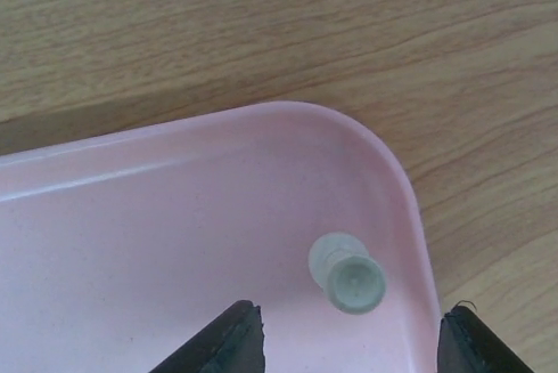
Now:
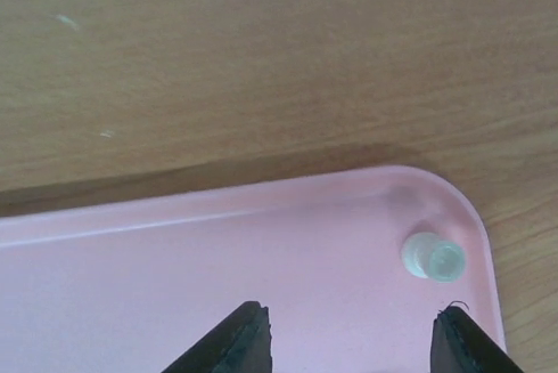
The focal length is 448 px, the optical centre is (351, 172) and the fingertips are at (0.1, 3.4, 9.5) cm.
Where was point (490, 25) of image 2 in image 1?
out of view
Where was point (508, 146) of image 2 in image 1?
[438, 69]
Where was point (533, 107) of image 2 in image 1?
[470, 14]
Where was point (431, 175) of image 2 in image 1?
[337, 113]
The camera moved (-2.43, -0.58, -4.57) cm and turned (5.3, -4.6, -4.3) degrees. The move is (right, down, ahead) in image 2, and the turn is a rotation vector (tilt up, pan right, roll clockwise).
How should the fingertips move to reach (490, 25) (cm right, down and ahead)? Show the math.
In image 1: out of view, so can't triangulate
Depth ≈ 18.4 cm
Right of the camera = (x - centre x) · depth / focal length = (490 - 351) · 18.4 / 448 = 5.7 cm
Down from the camera = (y - centre y) · depth / focal length = (25 - 172) · 18.4 / 448 = -6.0 cm
From the fingertips = (right, down, depth) - fingertips = (5.7, -6.0, 18.4) - (0.1, 3.4, 9.5) = (5.6, -9.4, 8.9) cm
Between the fingers? no
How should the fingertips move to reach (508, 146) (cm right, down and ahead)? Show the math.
In image 1: (438, 69)
Lens distortion: small
With the camera's turn undone = (438, 69) rotated by (-5.3, 4.6, 4.3) degrees = (480, 118)
Shift in x = 480 - 508 = -28 px
Pixels from centre = 480 - 351 = 129 px
Depth = (focal length · move right - pixels from centre · move ahead) / shift = (448 · (-2.43) - 129 · (-4.57)) / (-28) = (-1088.64 - (-589.53)) / (-28) = -499.11 / (-28) = 17.8 cm
Right of the camera = (x - centre x) · depth / focal length = (508 - 351) · 17.8 / 448 = 6.2 cm
Down from the camera = (y - centre y) · depth / focal length = (146 - 172) · 17.8 / 448 = -1.0 cm
From the fingertips = (right, down, depth) - fingertips = (6.2, -1.0, 17.8) - (0.1, 3.4, 9.5) = (6.1, -4.4, 8.3) cm
Between the fingers? no
